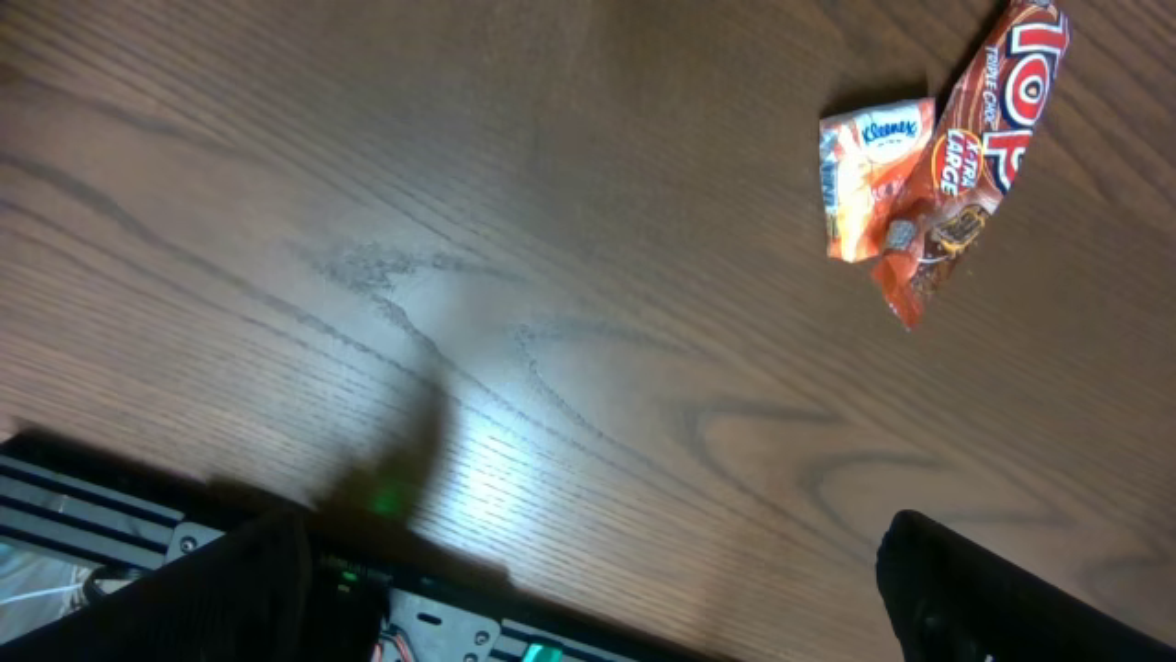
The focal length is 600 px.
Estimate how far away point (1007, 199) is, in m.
0.338
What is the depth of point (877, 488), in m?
0.396
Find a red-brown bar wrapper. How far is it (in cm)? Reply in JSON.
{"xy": [958, 186], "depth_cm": 29.6}
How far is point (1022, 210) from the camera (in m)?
0.340
